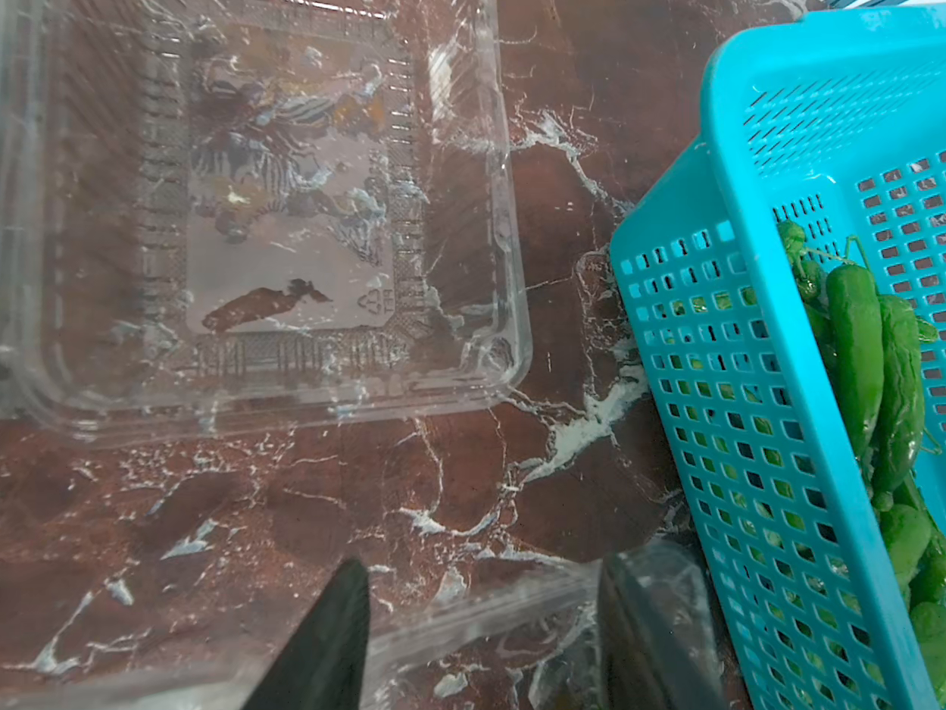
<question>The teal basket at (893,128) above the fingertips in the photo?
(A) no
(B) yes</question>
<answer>B</answer>
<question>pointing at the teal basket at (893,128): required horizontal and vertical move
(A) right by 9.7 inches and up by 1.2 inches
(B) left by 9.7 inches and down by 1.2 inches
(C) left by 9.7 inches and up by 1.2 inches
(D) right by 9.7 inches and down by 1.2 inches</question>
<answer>A</answer>
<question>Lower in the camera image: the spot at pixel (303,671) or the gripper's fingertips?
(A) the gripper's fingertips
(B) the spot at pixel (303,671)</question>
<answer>B</answer>
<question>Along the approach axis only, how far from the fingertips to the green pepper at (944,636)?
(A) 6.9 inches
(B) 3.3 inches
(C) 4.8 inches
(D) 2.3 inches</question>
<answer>B</answer>
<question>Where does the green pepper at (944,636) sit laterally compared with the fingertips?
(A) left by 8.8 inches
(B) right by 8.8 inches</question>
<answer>B</answer>
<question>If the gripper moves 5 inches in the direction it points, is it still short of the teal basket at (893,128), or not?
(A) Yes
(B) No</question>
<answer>A</answer>
